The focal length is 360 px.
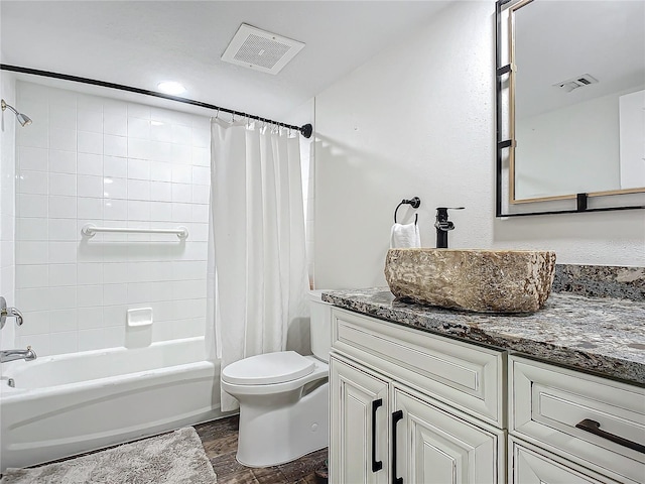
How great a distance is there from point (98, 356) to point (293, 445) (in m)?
1.53

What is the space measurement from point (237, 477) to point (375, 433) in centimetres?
107

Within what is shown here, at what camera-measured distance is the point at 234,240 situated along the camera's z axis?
2.28 metres

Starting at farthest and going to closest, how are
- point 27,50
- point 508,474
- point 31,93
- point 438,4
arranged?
point 31,93 → point 27,50 → point 438,4 → point 508,474

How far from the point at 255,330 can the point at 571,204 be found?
6.06 ft

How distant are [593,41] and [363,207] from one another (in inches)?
48.4

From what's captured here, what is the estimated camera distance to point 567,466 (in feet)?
2.00

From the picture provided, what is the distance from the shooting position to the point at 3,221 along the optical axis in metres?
2.05

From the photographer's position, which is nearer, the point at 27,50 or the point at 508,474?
the point at 508,474

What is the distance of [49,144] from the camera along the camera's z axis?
96.2 inches

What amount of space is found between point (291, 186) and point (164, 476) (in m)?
1.79

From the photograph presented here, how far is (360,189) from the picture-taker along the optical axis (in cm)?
216

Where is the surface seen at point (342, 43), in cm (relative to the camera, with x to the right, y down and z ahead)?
(10, -104, 191)

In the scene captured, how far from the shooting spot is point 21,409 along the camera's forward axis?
174cm

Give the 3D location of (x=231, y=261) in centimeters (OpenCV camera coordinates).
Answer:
(-57, 12, 228)

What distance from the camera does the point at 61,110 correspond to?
8.14 feet

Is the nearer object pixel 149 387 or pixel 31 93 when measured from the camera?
pixel 149 387

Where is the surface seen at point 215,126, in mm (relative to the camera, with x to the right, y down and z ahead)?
(-671, -721, 2271)

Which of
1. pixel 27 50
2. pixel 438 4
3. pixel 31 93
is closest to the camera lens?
pixel 438 4

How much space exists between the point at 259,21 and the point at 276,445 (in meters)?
2.07

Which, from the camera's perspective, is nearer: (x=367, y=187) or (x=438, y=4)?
(x=438, y=4)

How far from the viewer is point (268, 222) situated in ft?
7.91

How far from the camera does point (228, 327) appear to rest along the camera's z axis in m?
2.26
